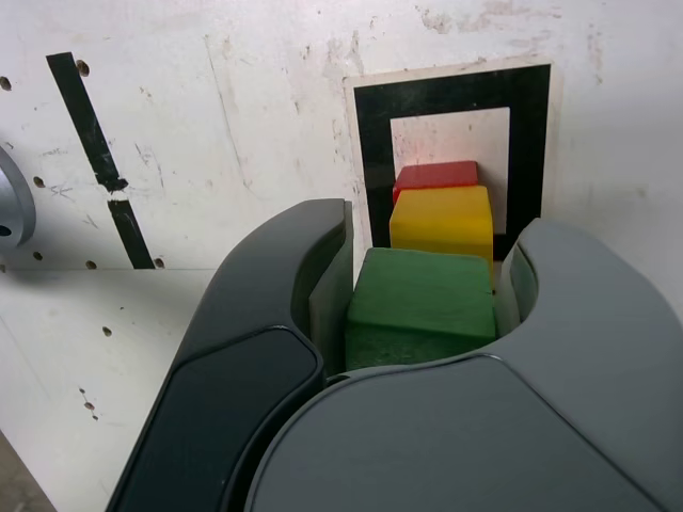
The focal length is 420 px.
**The spot at (x=296, y=32) — depth?**
217 millimetres

**how far the red cube located at (x=435, y=173) from the yellow cube located at (x=440, y=222)**
57 millimetres

**Calculate the distance from the spot at (x=296, y=32) to the spot at (x=219, y=227).**
132 millimetres

**I want to know how far the yellow cube located at (x=440, y=222) is from the camera.**
166 millimetres

**Need depth of the red cube located at (x=435, y=173) from the camera.**
214 millimetres

